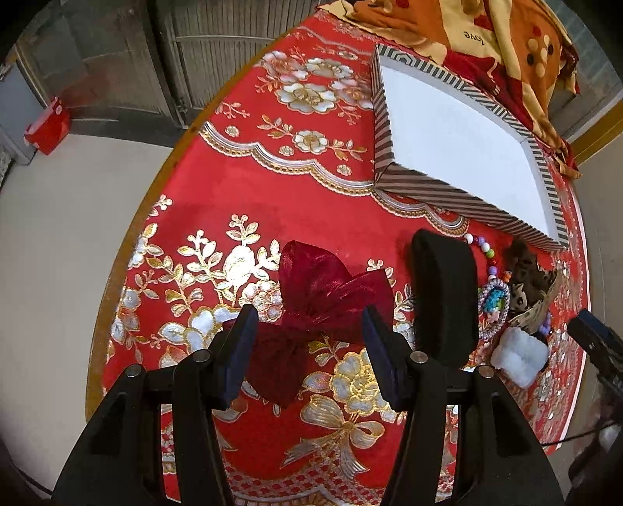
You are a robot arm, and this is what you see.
distance from camera to the red flowered tablecloth located at (311, 202), in centimeters?
The depth is 17.6 centimeters.

From the camera's point of view, which is nearer: the dark red gauze bow located at (327, 307) or point (461, 115)?
The dark red gauze bow located at (327, 307), I think.

Which of point (412, 341) or point (284, 413) is the shorter distance from the camera?
Point (284, 413) sits closer.

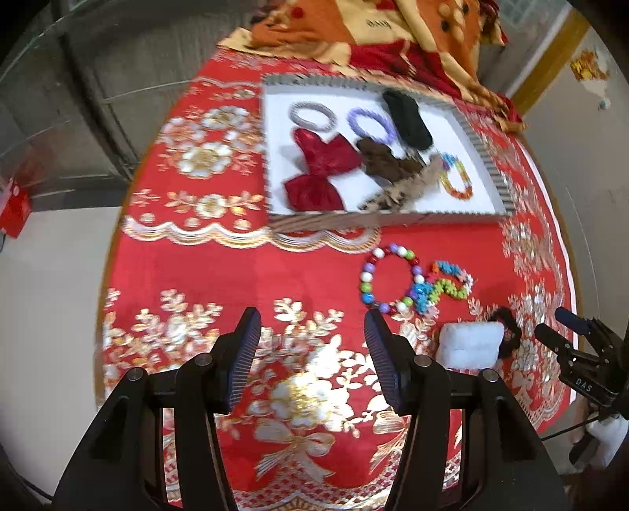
distance from camera to point (266, 64), in centimeters?
The depth is 32.4 centimeters.

From the camera's point of view, which is nearer: the black pouch located at (409, 118) or the striped tray located at (393, 218)?
The striped tray, I think.

Which of point (228, 306) or the red bow located at (319, 169) is the shorter distance from the camera?
Point (228, 306) sits closer.

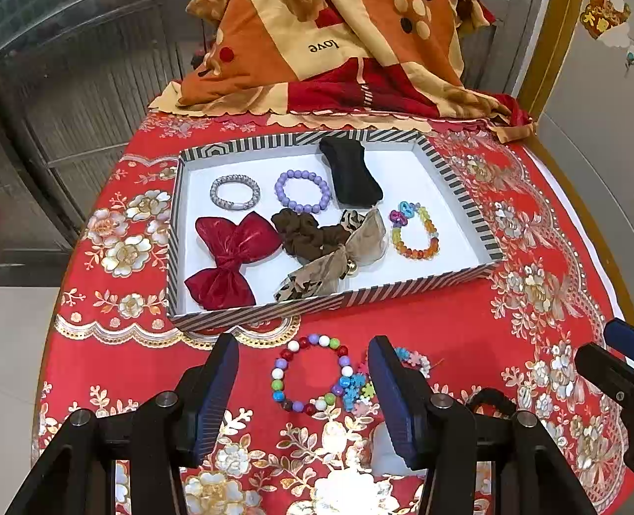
distance from camera to the tan patterned bow located at (336, 263), in centimeters?
The depth is 26.3 centimeters.

From the camera's point of view, which is nearer: point (397, 368) or the striped-rim white tray located at (459, 184)?
Point (397, 368), I think.

Which of the brown scrunchie located at (306, 236) or point (350, 412) is the shorter distance from the camera?
Point (350, 412) sits closer.

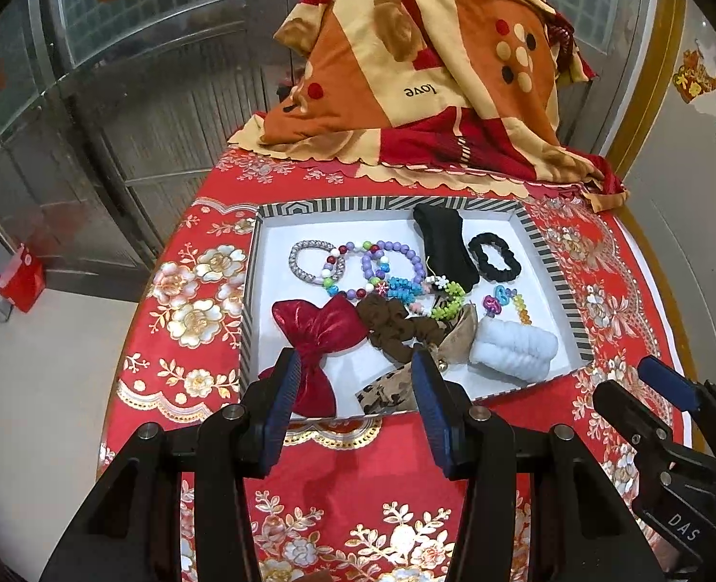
distance from camera to the red velvet bow located at (320, 339), in centimeters?
The depth is 24.6 centimeters.

From the camera's point of view, which is nearer: point (390, 105) or the shallow striped-rim box located at (558, 285)?
The shallow striped-rim box located at (558, 285), I think.

Which of the brown scrunchie located at (397, 327) or point (320, 239) is the shorter distance from the camera?
The brown scrunchie located at (397, 327) sits closer.

